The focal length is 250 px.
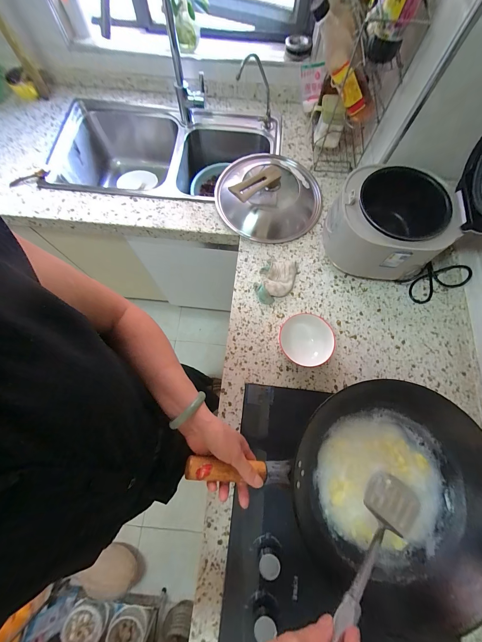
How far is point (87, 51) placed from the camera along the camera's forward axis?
811 millimetres

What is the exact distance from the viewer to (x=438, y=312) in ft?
2.18

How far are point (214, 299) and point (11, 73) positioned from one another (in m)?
1.02

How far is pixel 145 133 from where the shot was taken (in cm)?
94.4

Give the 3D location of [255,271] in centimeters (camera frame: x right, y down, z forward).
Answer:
(4.1, -13.8, 69.4)

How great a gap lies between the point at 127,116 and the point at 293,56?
0.60 metres

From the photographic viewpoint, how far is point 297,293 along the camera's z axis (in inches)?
26.72

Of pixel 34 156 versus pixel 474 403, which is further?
pixel 34 156

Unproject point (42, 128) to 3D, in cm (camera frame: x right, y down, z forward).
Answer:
(-66.3, -64.5, 83.0)

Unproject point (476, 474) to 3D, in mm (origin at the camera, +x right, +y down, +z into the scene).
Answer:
(412, 269, 435)

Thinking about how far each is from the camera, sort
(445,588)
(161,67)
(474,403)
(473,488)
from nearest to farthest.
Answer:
1. (445,588)
2. (473,488)
3. (474,403)
4. (161,67)

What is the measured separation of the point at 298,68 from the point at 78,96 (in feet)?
2.50

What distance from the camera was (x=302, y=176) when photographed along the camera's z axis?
75.9 cm

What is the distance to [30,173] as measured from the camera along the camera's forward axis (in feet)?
2.53

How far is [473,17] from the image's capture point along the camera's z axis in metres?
0.41

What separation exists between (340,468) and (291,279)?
1.443ft

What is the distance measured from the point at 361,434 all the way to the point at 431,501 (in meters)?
0.16

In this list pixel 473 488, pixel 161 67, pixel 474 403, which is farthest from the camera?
pixel 161 67

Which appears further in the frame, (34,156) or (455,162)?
(34,156)

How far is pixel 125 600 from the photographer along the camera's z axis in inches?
39.72

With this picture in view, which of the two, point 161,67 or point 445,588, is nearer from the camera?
point 445,588

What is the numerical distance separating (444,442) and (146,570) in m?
1.31

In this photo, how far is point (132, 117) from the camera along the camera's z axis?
90.2cm
